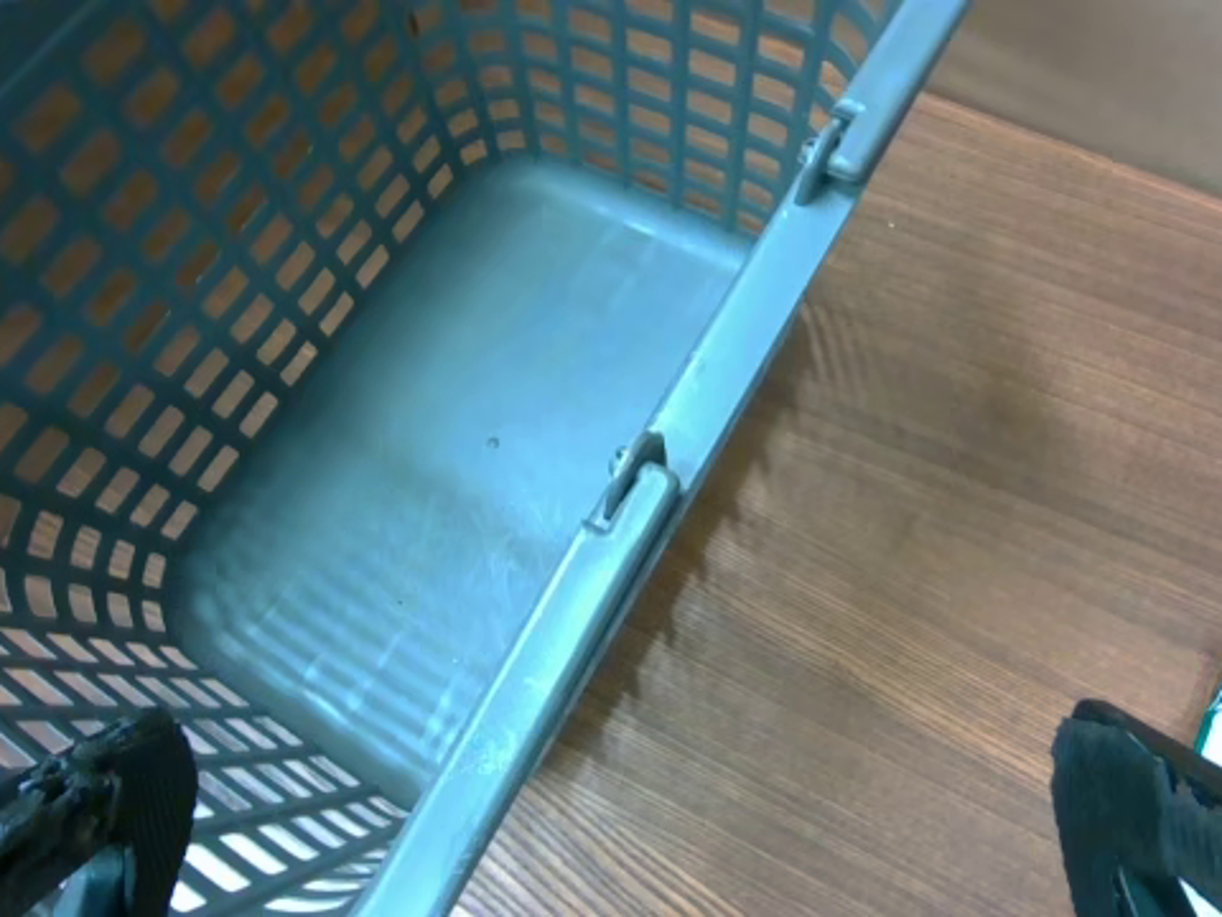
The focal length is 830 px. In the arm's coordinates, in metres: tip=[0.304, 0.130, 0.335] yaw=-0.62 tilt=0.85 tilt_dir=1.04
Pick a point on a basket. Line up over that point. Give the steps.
Basket: at (309, 281)
Spot straight below the gripper: (690, 791)
Error right in the picture ~ -0.198 m
Error up in the picture ~ 0.251 m
Picture right, in the arm's axes = (cos(yaw), sin(yaw)) = (cos(-0.62), sin(-0.62)) = (0.814, -0.581)
Picture up, in the arm's axes = (-sin(yaw), cos(yaw)) = (0.581, 0.814)
Move = error right * picture right + error up * picture up = -0.198 * (0.814, -0.581) + 0.251 * (0.581, 0.814) = (-0.015, 0.319) m
New position = tip + move = (0.304, 0.130) + (-0.015, 0.319) = (0.289, 0.449) m
Length of the move = sqrt((-0.015)**2 + 0.319**2) = 0.319 m
Lined up to begin with (within 0.02 m)? 0.319 >= 0.02, so no
